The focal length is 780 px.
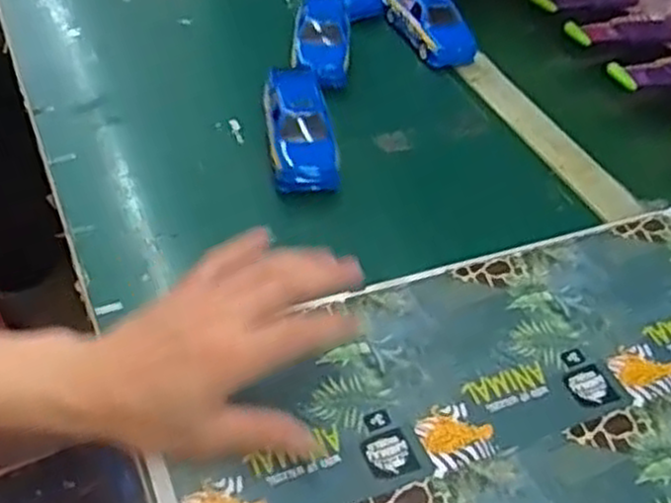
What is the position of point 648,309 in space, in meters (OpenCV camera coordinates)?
(0.226, 0.042, 0.569)

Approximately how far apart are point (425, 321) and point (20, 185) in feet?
2.089

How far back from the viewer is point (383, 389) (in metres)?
0.495

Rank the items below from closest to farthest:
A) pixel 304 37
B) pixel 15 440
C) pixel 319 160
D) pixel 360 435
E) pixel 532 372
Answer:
pixel 360 435 → pixel 532 372 → pixel 319 160 → pixel 304 37 → pixel 15 440

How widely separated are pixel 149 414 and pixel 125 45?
0.454 m

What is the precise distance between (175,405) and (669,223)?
430 millimetres

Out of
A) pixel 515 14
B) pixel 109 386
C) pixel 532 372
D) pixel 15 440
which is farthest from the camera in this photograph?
pixel 15 440

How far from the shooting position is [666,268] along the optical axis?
0.601 m

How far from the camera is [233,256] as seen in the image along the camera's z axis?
0.481 meters

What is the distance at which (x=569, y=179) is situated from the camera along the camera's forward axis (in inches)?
26.13

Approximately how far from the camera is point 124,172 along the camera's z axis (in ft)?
2.040

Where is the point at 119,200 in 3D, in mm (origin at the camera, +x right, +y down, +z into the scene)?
(-168, -40, 600)

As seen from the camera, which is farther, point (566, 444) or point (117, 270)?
point (117, 270)

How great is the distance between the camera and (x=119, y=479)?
3.315ft

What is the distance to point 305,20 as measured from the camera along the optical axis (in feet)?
2.470

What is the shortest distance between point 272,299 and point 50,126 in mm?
324

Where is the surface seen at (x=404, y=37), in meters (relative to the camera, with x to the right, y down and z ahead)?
(0.072, -0.223, 0.811)

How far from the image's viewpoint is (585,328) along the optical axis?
54.9 cm

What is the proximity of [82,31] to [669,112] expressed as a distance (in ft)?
1.935

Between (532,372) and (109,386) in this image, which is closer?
(109,386)

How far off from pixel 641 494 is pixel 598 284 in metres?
0.171

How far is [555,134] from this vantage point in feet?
2.363
